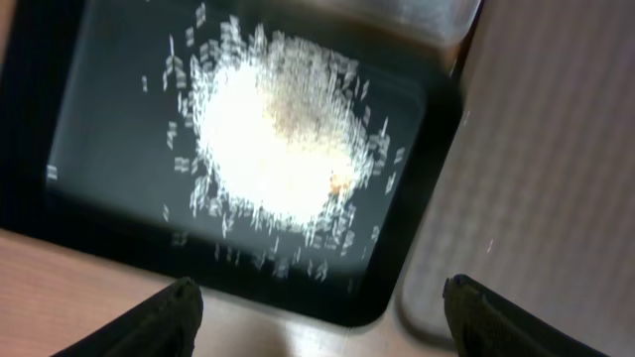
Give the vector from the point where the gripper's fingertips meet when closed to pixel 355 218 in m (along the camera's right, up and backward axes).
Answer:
(0.028, 0.003, -0.152)

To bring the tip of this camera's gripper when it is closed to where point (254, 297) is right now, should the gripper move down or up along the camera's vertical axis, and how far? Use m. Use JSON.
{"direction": "down", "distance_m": 0.050}

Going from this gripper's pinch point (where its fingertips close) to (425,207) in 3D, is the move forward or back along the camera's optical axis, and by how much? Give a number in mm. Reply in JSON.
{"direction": "forward", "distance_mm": 116}

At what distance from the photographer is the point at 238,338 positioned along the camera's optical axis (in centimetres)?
25.7

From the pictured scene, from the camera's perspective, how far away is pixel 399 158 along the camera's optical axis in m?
0.243

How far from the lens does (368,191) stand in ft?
0.805

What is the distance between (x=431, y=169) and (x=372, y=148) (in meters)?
0.046

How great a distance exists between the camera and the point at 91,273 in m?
0.244

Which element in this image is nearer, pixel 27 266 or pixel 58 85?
pixel 58 85

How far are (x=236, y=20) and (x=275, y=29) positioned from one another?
2.7cm

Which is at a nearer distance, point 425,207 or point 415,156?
point 425,207

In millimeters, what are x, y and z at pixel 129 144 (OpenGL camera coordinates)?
(-138, 25, -231)

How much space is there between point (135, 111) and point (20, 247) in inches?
5.38

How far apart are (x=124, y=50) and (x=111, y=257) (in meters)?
0.143

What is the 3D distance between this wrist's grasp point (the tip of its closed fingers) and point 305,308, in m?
0.153

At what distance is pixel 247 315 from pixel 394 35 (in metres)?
0.241

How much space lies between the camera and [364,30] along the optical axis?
0.748ft

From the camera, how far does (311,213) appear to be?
9.62 inches

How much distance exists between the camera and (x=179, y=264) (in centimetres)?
22.9

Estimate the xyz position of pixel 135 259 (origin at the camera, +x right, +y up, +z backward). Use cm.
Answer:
(-12.6, -5.5, -21.8)

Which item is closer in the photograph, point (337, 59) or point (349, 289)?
point (337, 59)

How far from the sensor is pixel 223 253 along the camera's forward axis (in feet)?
0.805

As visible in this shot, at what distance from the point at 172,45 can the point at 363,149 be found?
154 mm

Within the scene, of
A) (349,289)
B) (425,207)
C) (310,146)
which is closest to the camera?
(425,207)

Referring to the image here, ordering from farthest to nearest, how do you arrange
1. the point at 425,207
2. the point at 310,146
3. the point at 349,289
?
the point at 349,289 > the point at 310,146 > the point at 425,207

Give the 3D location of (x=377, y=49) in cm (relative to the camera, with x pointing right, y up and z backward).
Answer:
(4.1, 9.2, -22.7)

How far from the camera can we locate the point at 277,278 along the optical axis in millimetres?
249
